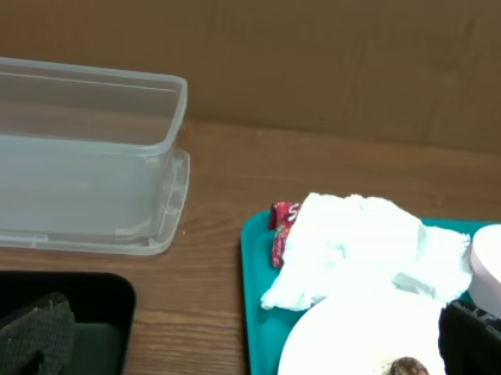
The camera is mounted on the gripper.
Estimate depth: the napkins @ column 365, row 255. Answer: 0.327 m.
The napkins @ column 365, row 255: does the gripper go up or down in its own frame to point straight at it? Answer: Down.
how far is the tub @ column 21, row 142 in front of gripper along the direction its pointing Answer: 0.185 m.
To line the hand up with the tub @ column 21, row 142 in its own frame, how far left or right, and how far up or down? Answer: 0.169 m left / 0.025 m down.
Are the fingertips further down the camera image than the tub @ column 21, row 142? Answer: Yes.
